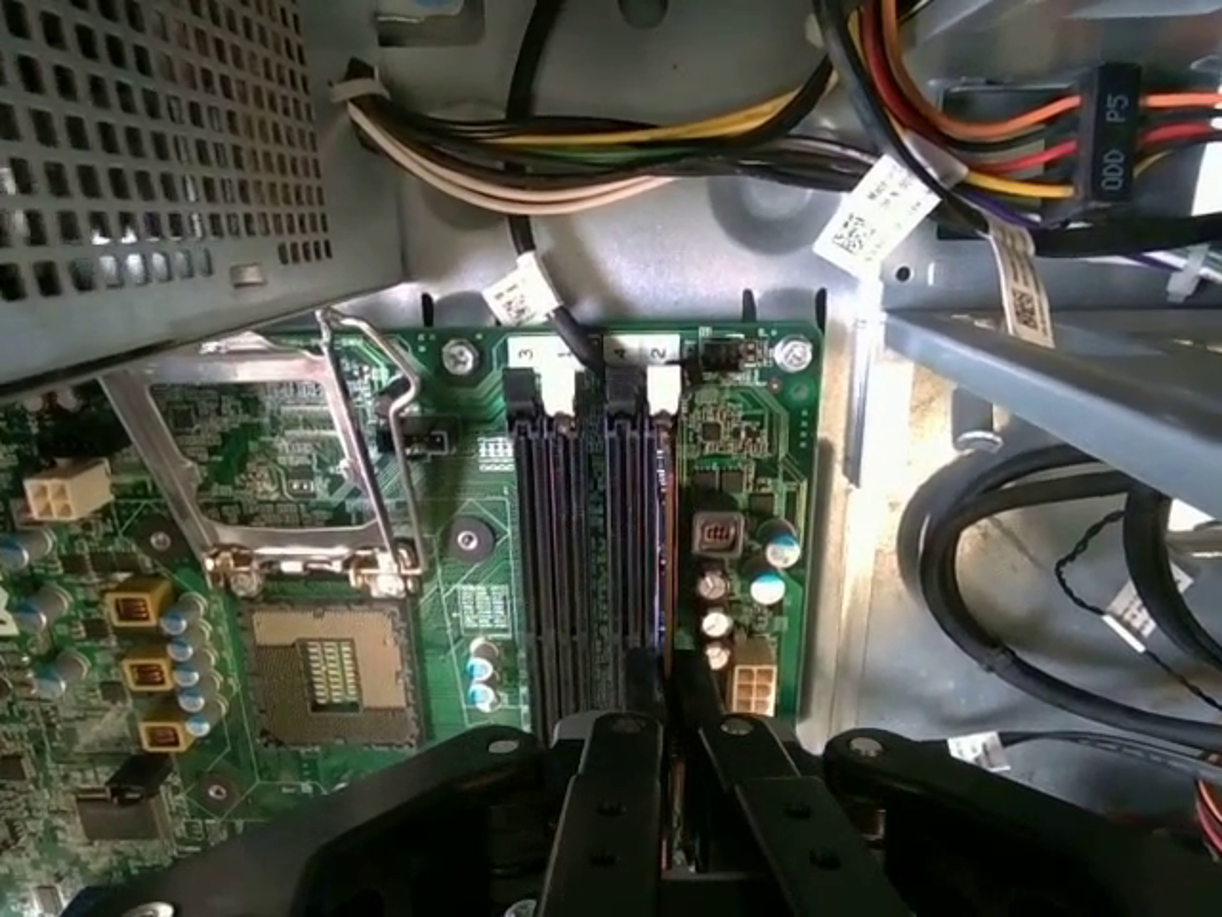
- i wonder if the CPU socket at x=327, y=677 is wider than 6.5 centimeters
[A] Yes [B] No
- [B] No
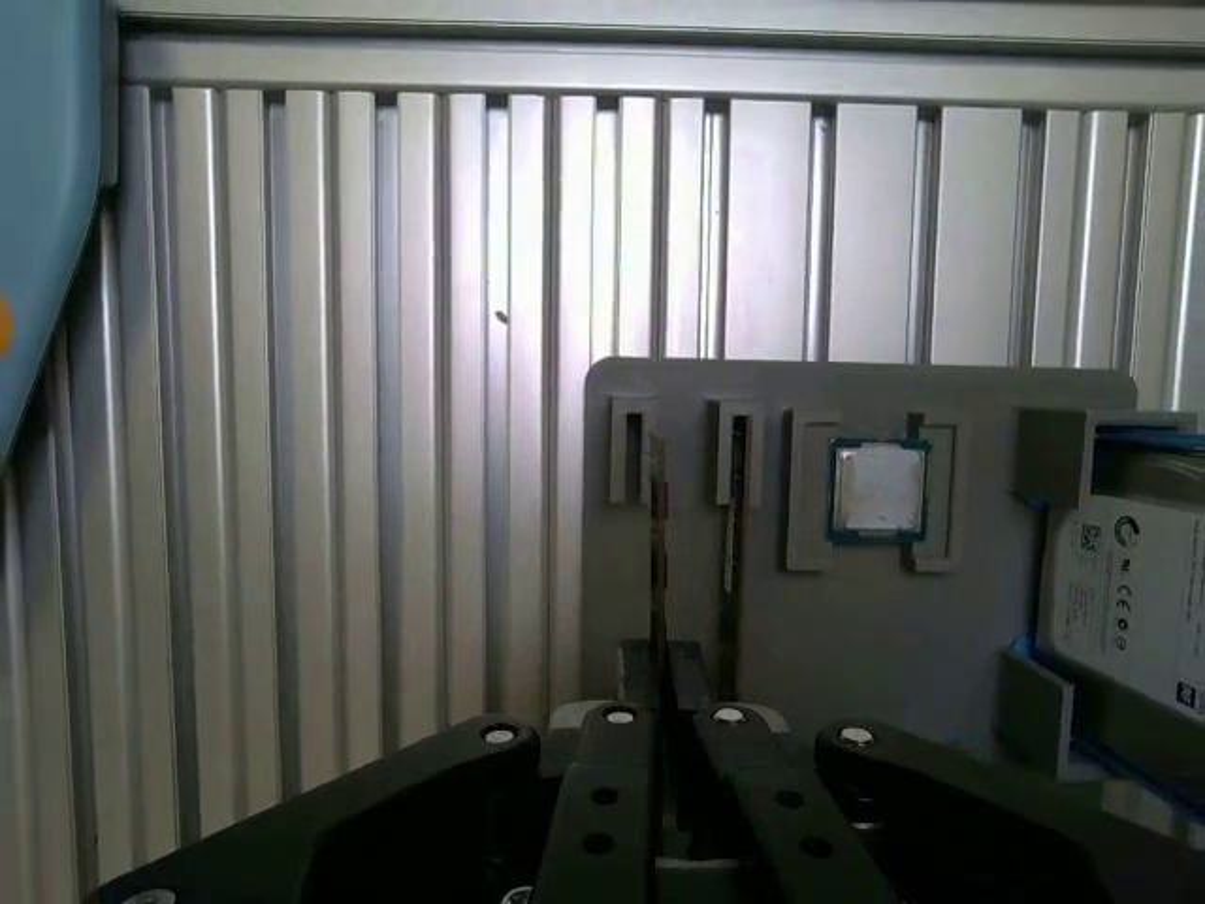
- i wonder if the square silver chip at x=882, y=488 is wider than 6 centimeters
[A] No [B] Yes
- [A] No
